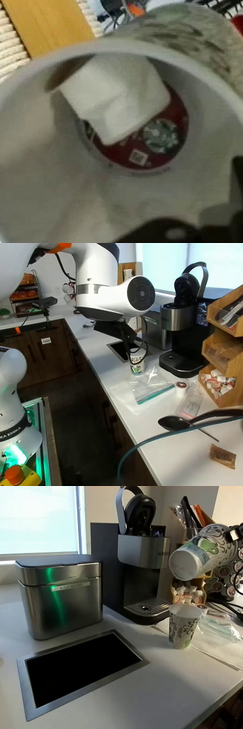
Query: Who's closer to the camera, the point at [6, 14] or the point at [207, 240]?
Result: The point at [207, 240], by the look of it.
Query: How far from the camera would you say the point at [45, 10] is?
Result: It's about 70.8 cm away.
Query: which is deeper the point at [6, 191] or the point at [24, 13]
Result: The point at [24, 13] is more distant.
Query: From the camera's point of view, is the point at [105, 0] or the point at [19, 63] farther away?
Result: The farther one is the point at [105, 0].
